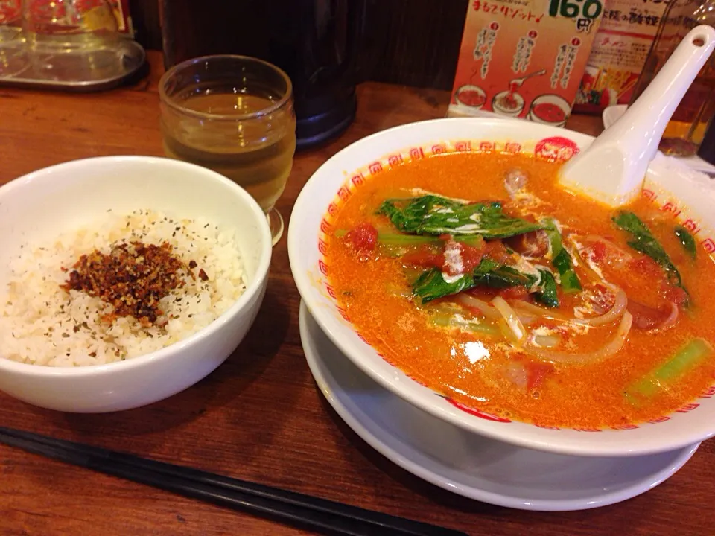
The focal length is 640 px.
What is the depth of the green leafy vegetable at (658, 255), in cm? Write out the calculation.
Edges: (618, 212), (689, 304)
Physical span ≈ 6.5 cm
Span in the image = √((689 − 618)² + (304 − 212)²) = 116 px
Depth = focal length × physical span / span in the image = 640 × 6.5 / 116 = 35.9 cm
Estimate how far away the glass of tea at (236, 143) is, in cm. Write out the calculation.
Edges: (271, 64), (272, 245)
Physical span ≈ 10.6 cm
Span in the image = √((272 − 271)² + (245 − 64)²) = 181 px
Depth = focal length × physical span / span in the image = 640 × 10.6 / 181 = 37.5 cm
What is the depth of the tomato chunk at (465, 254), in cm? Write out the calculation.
Edges: (444, 241), (482, 256)
Physical span ≈ 2.0 cm
Span in the image = √((482 − 444)² + (256 − 241)²) = 41 px
Depth = focal length × physical span / span in the image = 640 × 2.0 / 41 = 31.2 cm
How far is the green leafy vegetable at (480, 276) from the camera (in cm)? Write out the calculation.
Edges: (414, 296), (538, 278)
Physical span ≈ 6.1 cm
Span in the image = √((538 − 414)² + (296 − 278)²) = 125 px
Depth = focal length × physical span / span in the image = 640 × 6.1 / 125 = 31.2 cm
